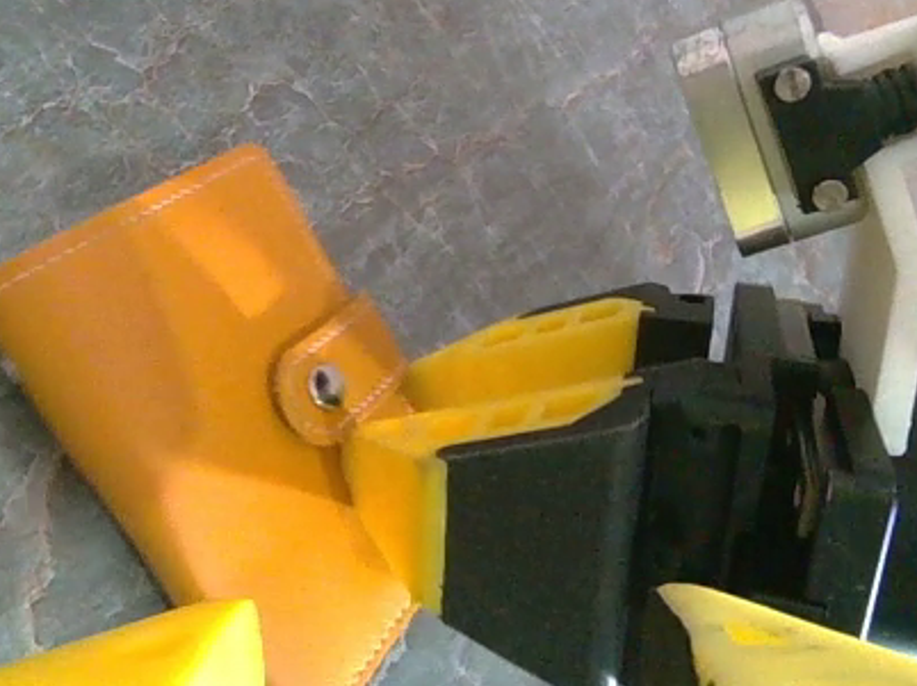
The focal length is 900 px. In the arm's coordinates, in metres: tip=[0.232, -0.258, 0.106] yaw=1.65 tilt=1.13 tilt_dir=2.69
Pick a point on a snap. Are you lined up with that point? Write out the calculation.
Snap: pixel (327, 386)
Going straight down, the gripper lands at: (54, 672)
Offset right in the picture ≈ 0.037 m
Offset up in the picture ≈ 0.056 m
Picture right, in the arm's axes = (cos(yaw), sin(yaw)) = (cos(1.65), sin(1.65)) = (-0.079, 0.997)
Picture up, in the arm's axes = (-sin(yaw), cos(yaw)) = (-0.997, -0.079)
Move = offset right * picture right + offset up * picture up = 0.037 * (-0.079, 0.997) + 0.056 * (-0.997, -0.079) = (-0.059, 0.032) m
Target = tip + move = (0.232, -0.258) + (-0.059, 0.032) = (0.173, -0.226) m
Distance to move = sqrt((-0.059)^2 + 0.032^2) = 0.067 m
Lined up (within 0.02 m)? 0.067 >= 0.02, so no
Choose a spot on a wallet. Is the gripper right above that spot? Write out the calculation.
Wallet: pixel (192, 415)
Going straight down, the gripper lands at: (54, 672)
Offset right in the picture ≈ 0.007 m
Offset up in the picture ≈ 0.044 m
Picture right, in the arm's axes = (cos(yaw), sin(yaw)) = (cos(1.65), sin(1.65)) = (-0.079, 0.997)
Picture up, in the arm's axes = (-sin(yaw), cos(yaw)) = (-0.997, -0.079)
Move = offset right * picture right + offset up * picture up = 0.007 * (-0.079, 0.997) + 0.044 * (-0.997, -0.079) = (-0.044, 0.004) m
Target = tip + move = (0.232, -0.258) + (-0.044, 0.004) = (0.188, -0.254) m
Distance to move = sqrt((-0.044)^2 + 0.004^2) = 0.044 m
Lined up (within 0.02 m)? 0.044 >= 0.02, so no
